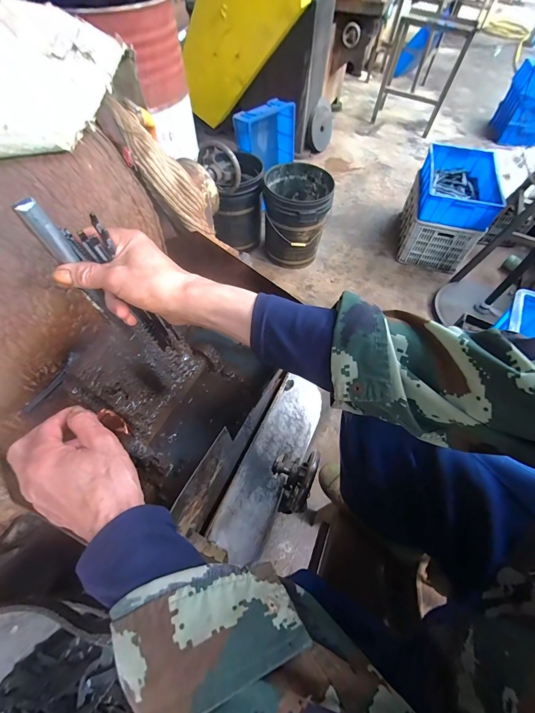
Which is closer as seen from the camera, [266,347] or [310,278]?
[266,347]

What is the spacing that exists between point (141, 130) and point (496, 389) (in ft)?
1.794

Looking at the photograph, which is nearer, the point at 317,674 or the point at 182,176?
the point at 317,674

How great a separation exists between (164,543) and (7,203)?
1.244 feet

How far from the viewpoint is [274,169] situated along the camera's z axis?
5.451 ft

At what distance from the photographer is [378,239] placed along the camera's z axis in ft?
6.578

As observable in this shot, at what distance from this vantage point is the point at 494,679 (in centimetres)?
19.8

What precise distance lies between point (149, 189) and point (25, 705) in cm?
72.4

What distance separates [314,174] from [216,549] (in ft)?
5.919

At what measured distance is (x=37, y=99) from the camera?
0.365m

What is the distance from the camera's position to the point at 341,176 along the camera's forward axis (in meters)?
2.421

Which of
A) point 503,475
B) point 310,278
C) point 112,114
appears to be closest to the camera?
point 503,475

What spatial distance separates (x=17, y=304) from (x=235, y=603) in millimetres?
355

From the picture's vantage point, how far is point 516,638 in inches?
7.66

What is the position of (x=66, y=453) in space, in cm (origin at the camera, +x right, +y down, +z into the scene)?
(-16.4, 8.0, 24.6)

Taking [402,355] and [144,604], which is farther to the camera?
[402,355]

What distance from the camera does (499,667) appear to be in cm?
19.5

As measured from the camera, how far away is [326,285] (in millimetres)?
1775

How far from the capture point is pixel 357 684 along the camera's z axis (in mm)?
196

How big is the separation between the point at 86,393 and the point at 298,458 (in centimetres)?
38.9

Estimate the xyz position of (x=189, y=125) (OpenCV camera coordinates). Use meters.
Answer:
(-0.415, -1.235, 1.605)

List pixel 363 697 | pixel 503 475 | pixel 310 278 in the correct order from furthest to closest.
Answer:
pixel 310 278
pixel 503 475
pixel 363 697

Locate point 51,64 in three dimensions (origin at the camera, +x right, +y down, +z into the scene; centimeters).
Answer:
(-27.6, -37.4, 38.5)
